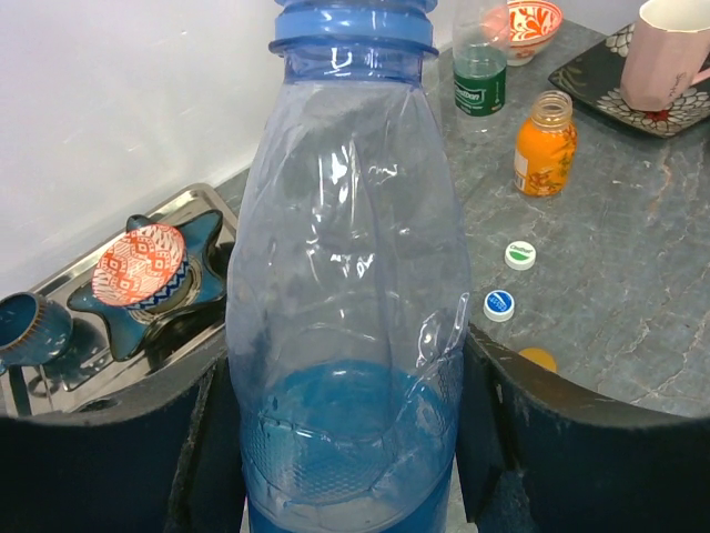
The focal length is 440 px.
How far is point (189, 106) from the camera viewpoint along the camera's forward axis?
594mm

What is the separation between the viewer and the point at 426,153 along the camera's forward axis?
9.0 centimetres

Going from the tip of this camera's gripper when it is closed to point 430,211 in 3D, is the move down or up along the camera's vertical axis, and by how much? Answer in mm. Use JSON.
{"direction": "up", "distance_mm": 30}

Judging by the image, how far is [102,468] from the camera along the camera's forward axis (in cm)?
5.2

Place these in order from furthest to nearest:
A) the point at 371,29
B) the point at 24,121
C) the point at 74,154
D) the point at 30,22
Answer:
the point at 74,154 → the point at 24,121 → the point at 30,22 → the point at 371,29

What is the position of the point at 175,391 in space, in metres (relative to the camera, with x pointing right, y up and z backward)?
(-0.035, -0.023, -0.081)

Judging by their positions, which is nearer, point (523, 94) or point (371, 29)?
point (371, 29)

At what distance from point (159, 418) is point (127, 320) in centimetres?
51.2

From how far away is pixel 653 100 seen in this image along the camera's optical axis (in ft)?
1.727

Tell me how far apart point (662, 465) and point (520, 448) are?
0.112 ft

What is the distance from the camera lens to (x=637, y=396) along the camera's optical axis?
0.383m

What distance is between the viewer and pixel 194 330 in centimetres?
51.6

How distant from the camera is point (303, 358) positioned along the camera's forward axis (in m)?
0.085

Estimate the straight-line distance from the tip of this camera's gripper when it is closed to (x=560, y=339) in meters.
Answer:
0.344

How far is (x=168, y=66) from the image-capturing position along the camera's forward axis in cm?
54.9

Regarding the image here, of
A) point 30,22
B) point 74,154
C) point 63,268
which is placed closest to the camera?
point 30,22

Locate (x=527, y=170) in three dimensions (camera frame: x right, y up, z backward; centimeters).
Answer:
(19.1, 11.2, -49.9)

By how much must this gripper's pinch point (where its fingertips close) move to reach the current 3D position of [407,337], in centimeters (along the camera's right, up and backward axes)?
(1.1, 0.4, 6.0)

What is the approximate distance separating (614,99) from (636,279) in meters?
0.276

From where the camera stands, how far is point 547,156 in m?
0.471

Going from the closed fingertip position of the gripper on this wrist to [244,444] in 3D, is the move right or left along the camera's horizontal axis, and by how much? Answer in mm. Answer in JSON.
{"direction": "left", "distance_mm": 25}

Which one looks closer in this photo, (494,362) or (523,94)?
(494,362)

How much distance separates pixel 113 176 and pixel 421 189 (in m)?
0.628

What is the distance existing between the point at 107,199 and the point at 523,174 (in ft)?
1.838

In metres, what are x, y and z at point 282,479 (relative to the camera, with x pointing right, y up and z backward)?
(-0.016, -0.043, -0.089)

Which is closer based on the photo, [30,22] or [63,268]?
[30,22]

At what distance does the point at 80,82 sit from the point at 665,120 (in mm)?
713
